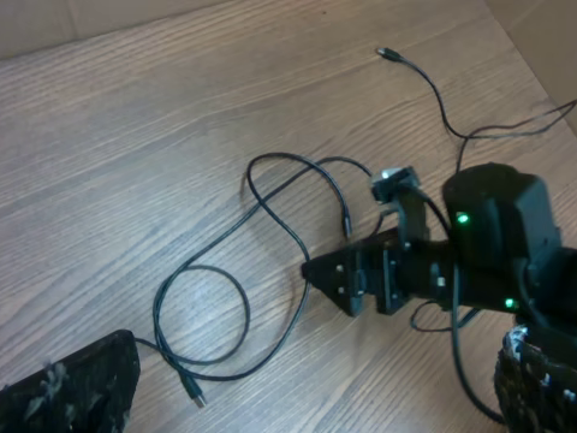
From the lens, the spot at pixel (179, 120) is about 523 millimeters away.
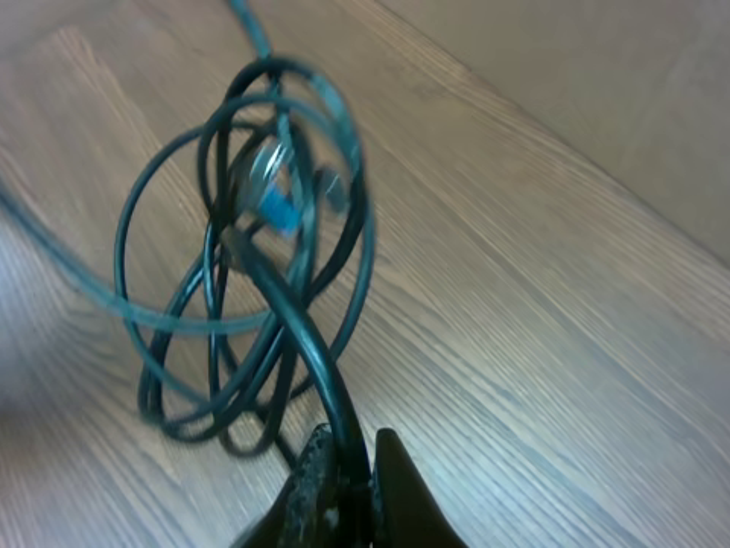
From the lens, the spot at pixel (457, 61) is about 658 millimeters away.
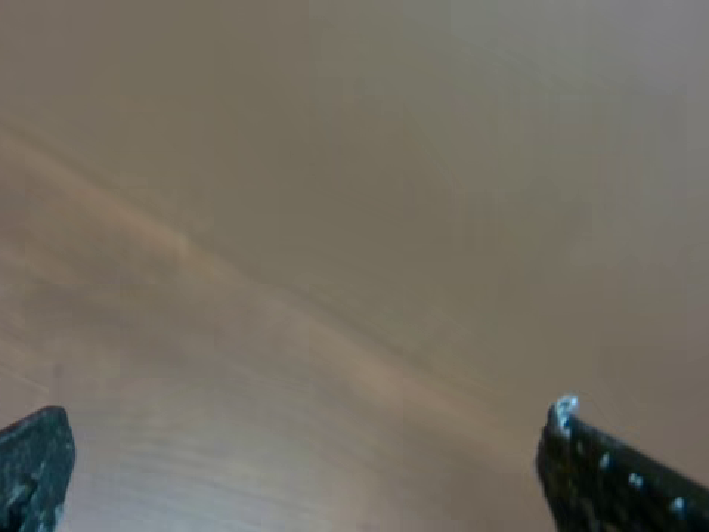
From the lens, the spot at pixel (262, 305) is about 644 millimeters away.
